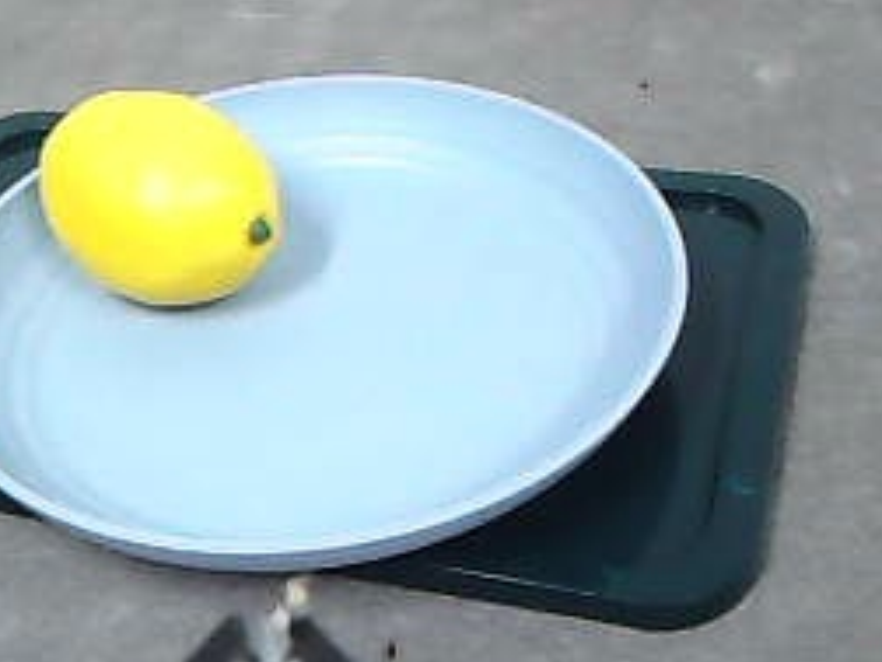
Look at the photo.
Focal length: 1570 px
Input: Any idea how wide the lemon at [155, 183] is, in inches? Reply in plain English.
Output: The lemon at [155, 183] has a width of 2.6 inches.
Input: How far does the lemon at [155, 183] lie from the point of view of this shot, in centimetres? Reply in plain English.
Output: Seen from the camera, the lemon at [155, 183] lies at a depth of 40.8 centimetres.
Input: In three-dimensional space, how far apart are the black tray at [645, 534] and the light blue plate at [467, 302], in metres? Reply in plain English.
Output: The direct distance between the black tray at [645, 534] and the light blue plate at [467, 302] works out to 0.088 metres.
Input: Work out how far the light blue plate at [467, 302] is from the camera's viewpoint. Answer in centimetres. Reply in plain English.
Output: The light blue plate at [467, 302] sits 42.4 centimetres from the camera.
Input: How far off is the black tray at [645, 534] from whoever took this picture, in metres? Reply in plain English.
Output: Looking through the camera, the black tray at [645, 534] is about 0.363 metres away.
